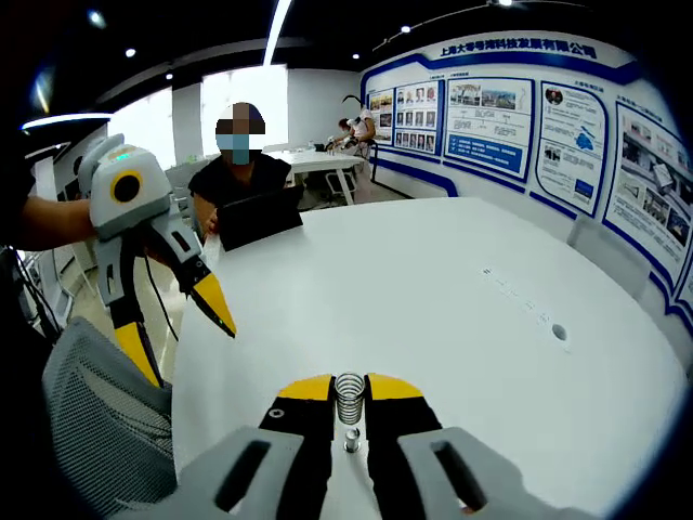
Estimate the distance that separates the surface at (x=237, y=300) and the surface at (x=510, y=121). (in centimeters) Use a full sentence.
In the real scene, the surface at (x=237, y=300) and the surface at (x=510, y=121) are separated by 247.9 cm, point to point.
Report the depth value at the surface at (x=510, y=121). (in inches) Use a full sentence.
The camera is separated from the surface at (x=510, y=121) by 56.1 in.
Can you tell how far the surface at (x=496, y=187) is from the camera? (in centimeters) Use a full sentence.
Seen from the camera, the surface at (x=496, y=187) lies at a depth of 189.2 cm.
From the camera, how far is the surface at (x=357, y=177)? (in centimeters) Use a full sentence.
The surface at (x=357, y=177) appears at a camera distance of 245.1 cm.
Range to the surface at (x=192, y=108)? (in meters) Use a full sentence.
The estimated depth of the surface at (x=192, y=108) from the camera is 2.707 m.
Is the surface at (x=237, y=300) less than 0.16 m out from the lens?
no
